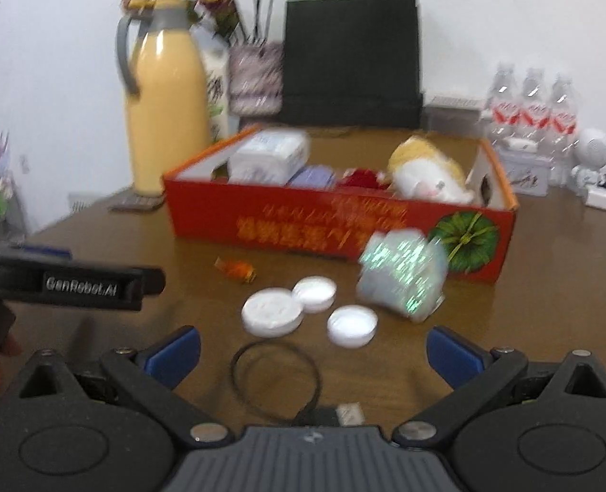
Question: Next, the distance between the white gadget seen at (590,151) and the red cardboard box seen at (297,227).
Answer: Just about 58.8 cm.

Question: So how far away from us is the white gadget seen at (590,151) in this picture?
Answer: Around 48.3 cm.

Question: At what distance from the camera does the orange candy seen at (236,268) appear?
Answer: 29.0 cm.

